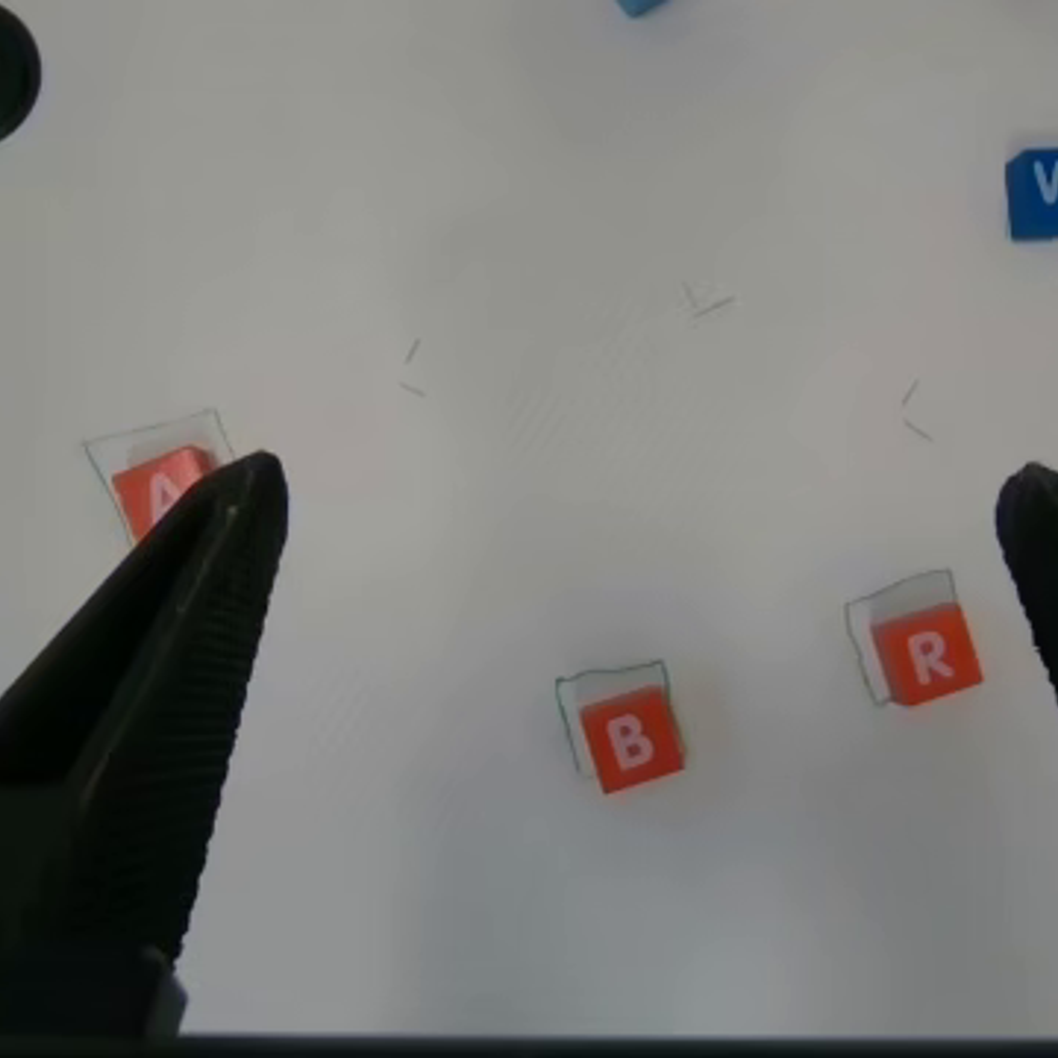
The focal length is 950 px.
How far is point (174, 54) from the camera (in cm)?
34.6
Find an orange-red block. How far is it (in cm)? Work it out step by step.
Location: (151, 486)
Opposite edges: (124, 509), (190, 446)
Apparent size = sqrt((190 - 124)^2 + (509 - 446)^2) = 91 px
Actual size ≈ 3.1 cm
Distance from the camera = focal length * actual size / apparent size = 950 * 3.1 / 91 = 32.4 cm
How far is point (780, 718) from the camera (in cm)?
34.3
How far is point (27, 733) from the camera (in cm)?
7.7
